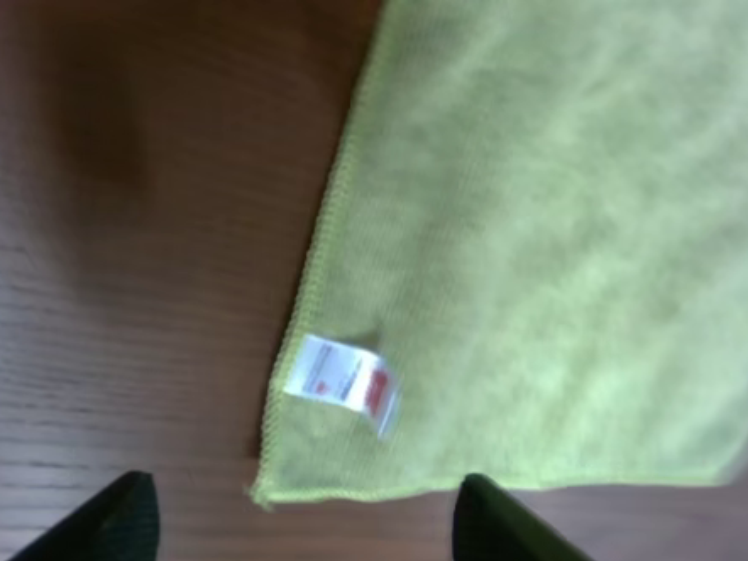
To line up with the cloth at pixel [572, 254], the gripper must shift right.
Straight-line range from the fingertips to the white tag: 8.8 cm.
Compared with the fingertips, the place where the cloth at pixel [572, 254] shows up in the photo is higher.
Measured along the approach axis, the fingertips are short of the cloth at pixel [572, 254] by 12.4 cm.
